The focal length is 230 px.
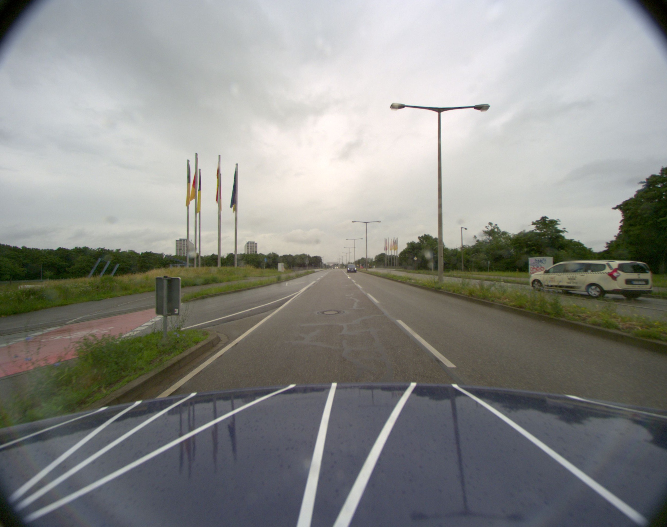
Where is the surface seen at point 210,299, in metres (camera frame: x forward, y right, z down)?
(14.74, -7.82, 2.08)

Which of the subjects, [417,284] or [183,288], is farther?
[183,288]

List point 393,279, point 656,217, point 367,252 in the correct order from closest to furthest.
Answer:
point 393,279 → point 656,217 → point 367,252

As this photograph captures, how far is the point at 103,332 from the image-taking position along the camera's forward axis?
7.29 meters

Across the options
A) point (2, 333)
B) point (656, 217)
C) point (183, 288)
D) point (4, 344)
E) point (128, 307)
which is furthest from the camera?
point (656, 217)

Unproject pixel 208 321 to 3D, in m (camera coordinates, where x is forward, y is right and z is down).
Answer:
(7.64, -4.13, 1.82)

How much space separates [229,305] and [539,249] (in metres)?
49.1

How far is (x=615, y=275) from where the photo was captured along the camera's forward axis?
30.9 feet

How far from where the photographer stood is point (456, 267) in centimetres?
5327

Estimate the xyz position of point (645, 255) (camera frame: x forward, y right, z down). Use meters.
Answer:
(47.57, 63.04, -2.08)

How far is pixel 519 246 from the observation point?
1604 inches

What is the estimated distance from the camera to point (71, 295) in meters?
13.0

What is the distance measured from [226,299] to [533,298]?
13.6m

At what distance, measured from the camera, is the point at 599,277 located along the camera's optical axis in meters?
10.1

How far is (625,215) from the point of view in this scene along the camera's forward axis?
29779 mm

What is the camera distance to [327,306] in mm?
9620

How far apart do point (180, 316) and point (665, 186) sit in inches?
1916

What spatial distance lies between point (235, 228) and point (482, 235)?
60.8 metres

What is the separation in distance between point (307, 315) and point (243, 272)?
3234 cm

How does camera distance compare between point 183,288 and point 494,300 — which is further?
point 183,288

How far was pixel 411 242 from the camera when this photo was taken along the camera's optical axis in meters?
68.4

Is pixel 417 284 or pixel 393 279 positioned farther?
pixel 393 279

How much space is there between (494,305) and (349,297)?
650 centimetres
